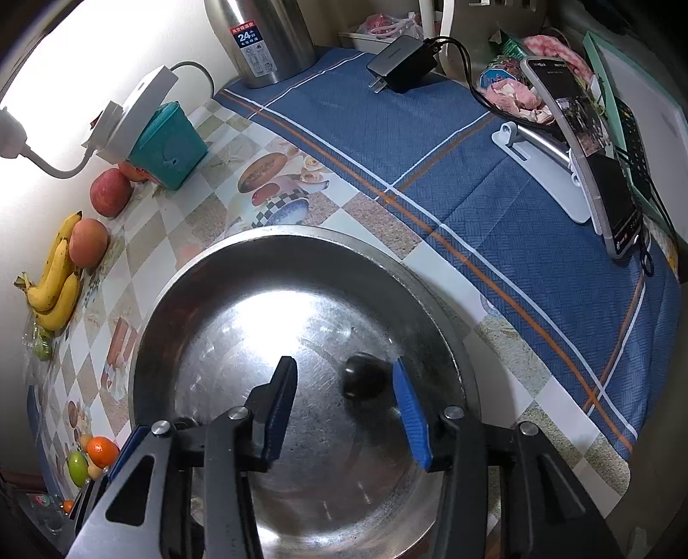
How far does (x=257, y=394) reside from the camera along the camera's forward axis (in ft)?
0.282

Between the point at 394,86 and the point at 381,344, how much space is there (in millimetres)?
261

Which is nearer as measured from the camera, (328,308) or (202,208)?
(328,308)

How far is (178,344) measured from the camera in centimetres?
17.1

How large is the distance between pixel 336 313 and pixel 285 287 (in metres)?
0.039

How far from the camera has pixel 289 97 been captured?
0.895 feet

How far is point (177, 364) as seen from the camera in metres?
0.169

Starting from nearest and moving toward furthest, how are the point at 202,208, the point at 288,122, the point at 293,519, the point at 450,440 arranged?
1. the point at 450,440
2. the point at 293,519
3. the point at 202,208
4. the point at 288,122

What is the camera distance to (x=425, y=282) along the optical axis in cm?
15.7

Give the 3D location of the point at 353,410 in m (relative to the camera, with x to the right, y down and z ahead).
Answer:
(0.006, 0.076, 0.141)

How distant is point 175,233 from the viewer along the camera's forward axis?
0.225 metres

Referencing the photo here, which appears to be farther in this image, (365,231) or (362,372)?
(365,231)

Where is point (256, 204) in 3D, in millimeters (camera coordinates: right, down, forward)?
(-74, -64, 209)

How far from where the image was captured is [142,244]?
23.5 cm

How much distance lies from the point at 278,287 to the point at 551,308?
185 mm

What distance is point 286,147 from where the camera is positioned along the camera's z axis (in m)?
0.229

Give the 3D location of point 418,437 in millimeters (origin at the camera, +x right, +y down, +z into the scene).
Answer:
(23, 48, 68)

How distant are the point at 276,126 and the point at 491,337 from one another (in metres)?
0.282

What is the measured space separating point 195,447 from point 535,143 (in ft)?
0.963

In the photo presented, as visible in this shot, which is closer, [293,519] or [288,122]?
[293,519]

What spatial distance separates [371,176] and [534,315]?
15.5cm

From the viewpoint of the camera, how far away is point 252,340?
16.9 centimetres

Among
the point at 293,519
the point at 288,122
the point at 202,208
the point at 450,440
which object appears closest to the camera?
the point at 450,440
